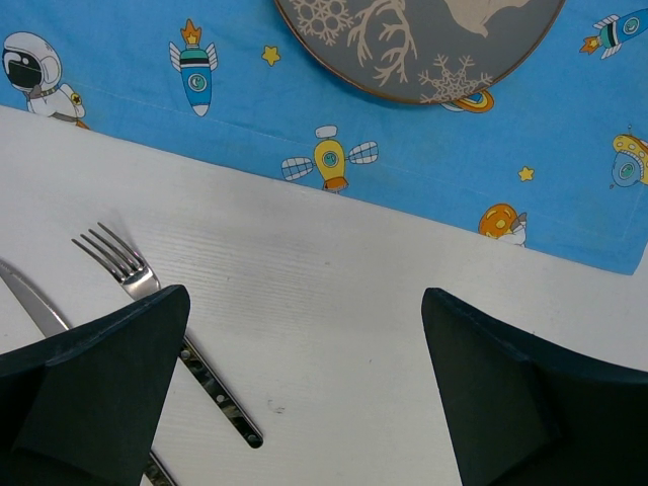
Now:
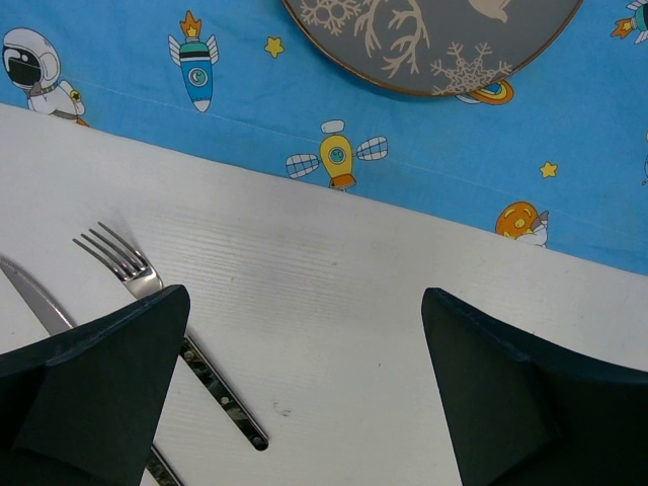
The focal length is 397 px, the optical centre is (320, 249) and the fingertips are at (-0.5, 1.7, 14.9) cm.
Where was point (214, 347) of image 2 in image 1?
[210, 346]
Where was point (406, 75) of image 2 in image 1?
[396, 84]
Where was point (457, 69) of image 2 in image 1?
[442, 79]
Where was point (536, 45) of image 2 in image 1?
[514, 58]
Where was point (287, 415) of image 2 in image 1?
[280, 412]
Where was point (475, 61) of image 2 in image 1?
[459, 72]
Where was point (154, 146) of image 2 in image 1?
[153, 149]
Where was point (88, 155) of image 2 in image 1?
[87, 157]
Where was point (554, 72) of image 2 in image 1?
[530, 83]
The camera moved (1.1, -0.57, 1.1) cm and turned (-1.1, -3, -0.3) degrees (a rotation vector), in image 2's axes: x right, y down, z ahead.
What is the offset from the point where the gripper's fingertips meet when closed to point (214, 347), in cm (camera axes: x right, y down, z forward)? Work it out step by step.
Match in image 1: (210, 346)
Lens distortion: small
Corrected for the turn = (210, 346) rotated by (1.1, 3, 0.3) degrees = (232, 336)
Shift in x = 232 - 214 = 18 px
Pixels from centre = 232 - 320 = -88 px
Depth = (focal length · move right - pixels from centre · move ahead) / shift = (397 · 1.1 - (-88) · 1.1) / 18 = (436.7 - (-96.8)) / 18 = 533.5 / 18 = 29.6 cm
Right of the camera = (x - centre x) · depth / focal length = (214 - 320) · 29.6 / 397 = -7.9 cm
Down from the camera = (y - centre y) · depth / focal length = (347 - 249) · 29.6 / 397 = 7.3 cm
Offset = (right, down, depth) - fingertips = (-7.9, 7.3, 29.6) - (-0.5, 1.7, 14.9) = (-7.4, 5.6, 14.7) cm
If I closed now, would that point be between the fingertips? no
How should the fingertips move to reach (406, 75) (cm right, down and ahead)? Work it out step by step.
Match in image 1: (396, 84)
Lens distortion: small
Corrected for the turn = (396, 84) rotated by (1.1, 3, 0.3) degrees = (419, 73)
Shift in x = 419 - 406 = 13 px
Pixels from centre = 419 - 320 = 99 px
Depth = (focal length · move right - pixels from centre · move ahead) / shift = (397 · 1.1 - 99 · 1.1) / 13 = (436.7 - 108.9) / 13 = 327.8 / 13 = 25.2 cm
Right of the camera = (x - centre x) · depth / focal length = (406 - 320) · 25.2 / 397 = 5.5 cm
Down from the camera = (y - centre y) · depth / focal length = (75 - 249) · 25.2 / 397 = -11.0 cm
Offset = (right, down, depth) - fingertips = (5.5, -11.0, 25.2) - (-0.5, 1.7, 14.9) = (6.0, -12.7, 10.3) cm
If I closed now, would that point be between the fingertips? no
